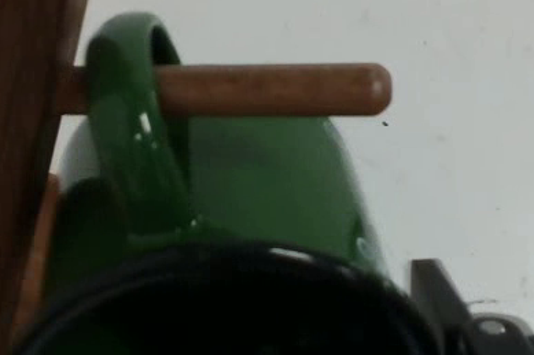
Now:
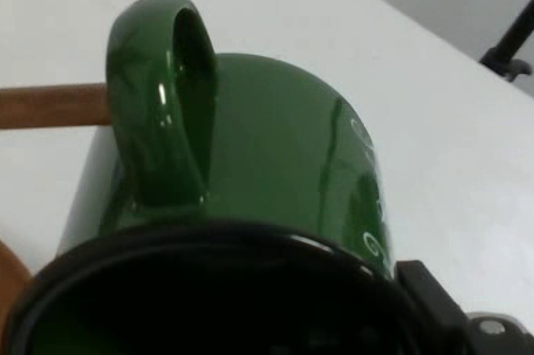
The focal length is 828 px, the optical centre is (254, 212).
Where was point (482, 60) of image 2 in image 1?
out of view
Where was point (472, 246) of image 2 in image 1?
out of view
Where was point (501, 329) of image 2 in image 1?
on the gripper
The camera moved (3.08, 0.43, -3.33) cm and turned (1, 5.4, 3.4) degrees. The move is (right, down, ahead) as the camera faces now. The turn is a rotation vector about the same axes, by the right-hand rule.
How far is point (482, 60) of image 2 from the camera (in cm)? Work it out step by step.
In image 1: out of view, so can't triangulate
Estimated depth: about 73.4 cm
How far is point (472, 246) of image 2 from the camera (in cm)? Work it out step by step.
In image 1: out of view, so can't triangulate
Estimated depth: about 45.7 cm
